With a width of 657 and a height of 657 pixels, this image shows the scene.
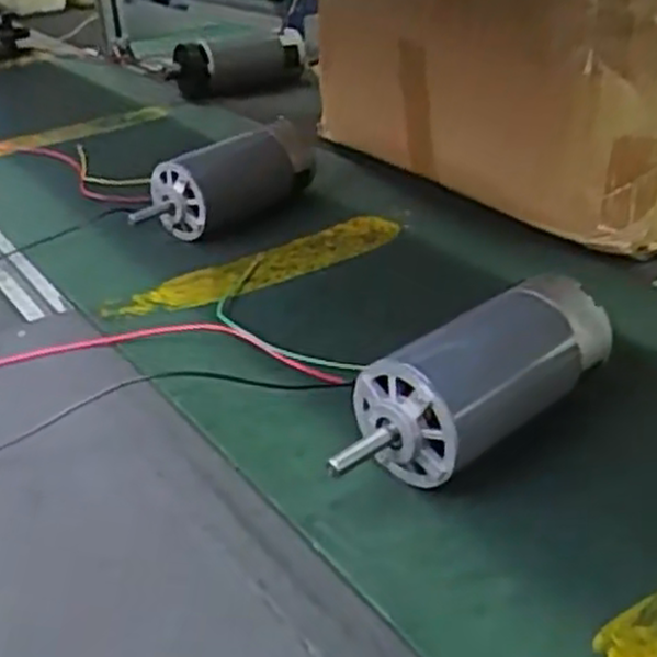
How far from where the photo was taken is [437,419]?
503mm

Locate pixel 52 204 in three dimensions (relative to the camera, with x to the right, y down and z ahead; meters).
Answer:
(-0.333, -0.149, 1.040)

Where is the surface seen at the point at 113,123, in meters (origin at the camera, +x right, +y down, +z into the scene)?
(-0.305, -0.291, 1.226)

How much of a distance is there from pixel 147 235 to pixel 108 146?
13.47 inches

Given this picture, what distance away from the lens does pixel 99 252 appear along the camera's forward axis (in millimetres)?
916

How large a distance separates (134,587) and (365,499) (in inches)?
5.64

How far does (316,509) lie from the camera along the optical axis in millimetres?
512

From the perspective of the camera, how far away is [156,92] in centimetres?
137.0

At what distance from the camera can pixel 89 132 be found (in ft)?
3.93

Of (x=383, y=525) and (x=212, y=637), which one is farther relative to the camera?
(x=383, y=525)

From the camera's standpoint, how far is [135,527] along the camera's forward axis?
0.52 metres

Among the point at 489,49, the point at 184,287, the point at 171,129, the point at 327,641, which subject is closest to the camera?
the point at 327,641

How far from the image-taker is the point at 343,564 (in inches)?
19.03

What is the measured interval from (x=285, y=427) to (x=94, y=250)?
1.386 ft

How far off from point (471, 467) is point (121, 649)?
0.23 m

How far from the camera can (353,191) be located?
3.314 feet

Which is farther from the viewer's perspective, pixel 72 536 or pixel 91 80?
pixel 91 80

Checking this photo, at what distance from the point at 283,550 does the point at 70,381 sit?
0.770 feet

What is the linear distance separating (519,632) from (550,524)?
80 millimetres

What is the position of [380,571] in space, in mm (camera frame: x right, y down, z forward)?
(28, 133, 478)

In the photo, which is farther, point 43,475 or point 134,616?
point 43,475

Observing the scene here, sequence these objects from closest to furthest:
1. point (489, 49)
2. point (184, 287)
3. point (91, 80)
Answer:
point (184, 287) → point (489, 49) → point (91, 80)

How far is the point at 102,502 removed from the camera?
0.54m
